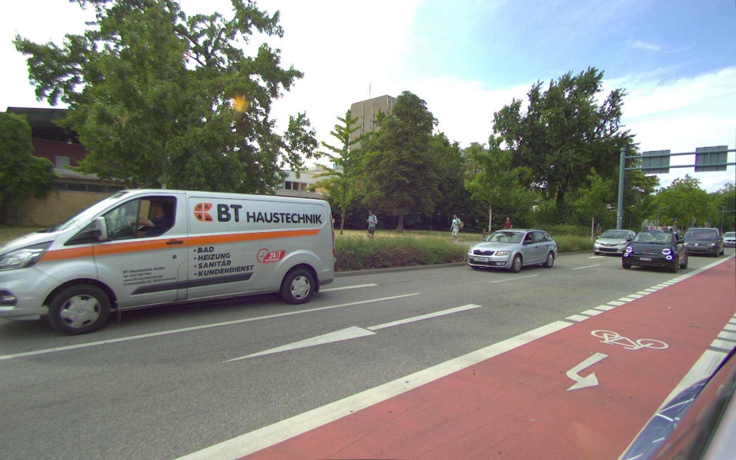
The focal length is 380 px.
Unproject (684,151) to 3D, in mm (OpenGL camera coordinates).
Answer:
(24235, 5393, -28734)

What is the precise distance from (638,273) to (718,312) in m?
6.25

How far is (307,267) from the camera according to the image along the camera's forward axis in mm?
7225

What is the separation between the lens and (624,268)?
14.2 metres

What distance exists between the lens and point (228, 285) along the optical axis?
20.4 feet

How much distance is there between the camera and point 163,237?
5565 millimetres

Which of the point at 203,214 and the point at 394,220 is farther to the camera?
the point at 394,220

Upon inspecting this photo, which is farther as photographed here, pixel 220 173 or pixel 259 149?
pixel 259 149

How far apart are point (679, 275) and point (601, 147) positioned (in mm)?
33140

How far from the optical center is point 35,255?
4.83 metres

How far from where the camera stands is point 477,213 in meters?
42.1

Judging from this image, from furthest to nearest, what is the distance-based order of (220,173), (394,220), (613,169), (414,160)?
(613,169) → (394,220) → (414,160) → (220,173)

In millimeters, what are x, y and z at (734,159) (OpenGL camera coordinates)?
(26149, 4476, -26795)

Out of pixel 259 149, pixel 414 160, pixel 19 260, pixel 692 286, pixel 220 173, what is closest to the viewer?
pixel 19 260

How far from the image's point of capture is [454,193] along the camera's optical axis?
39.2 m

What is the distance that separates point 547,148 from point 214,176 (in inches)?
1554

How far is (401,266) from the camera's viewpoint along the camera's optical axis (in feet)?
41.1

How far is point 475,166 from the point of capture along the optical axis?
46.6 m

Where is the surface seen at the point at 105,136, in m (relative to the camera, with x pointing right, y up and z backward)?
(-5.53, 1.84, -8.17)

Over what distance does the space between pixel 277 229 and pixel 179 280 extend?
1784 millimetres

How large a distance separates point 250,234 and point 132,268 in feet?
5.82

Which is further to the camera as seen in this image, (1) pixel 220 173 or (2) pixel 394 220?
(2) pixel 394 220

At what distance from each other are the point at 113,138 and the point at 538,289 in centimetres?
1017
